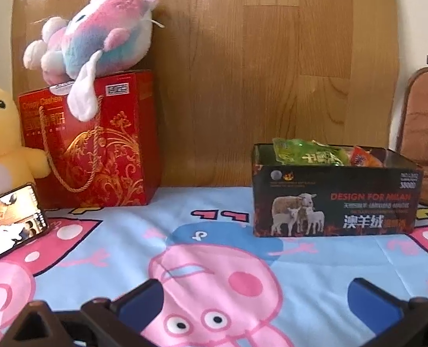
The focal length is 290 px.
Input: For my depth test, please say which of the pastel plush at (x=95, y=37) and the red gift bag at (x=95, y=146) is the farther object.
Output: the red gift bag
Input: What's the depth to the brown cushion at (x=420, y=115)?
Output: 42.6 cm
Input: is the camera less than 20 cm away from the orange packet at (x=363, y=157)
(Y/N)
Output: N
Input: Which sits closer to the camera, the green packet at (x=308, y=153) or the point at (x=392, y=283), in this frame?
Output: the point at (x=392, y=283)
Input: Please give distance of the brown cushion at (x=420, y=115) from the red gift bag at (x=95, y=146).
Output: 53.1 cm
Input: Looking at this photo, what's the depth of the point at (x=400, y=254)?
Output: 25.6 cm
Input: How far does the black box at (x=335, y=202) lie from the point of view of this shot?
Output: 29.4 cm
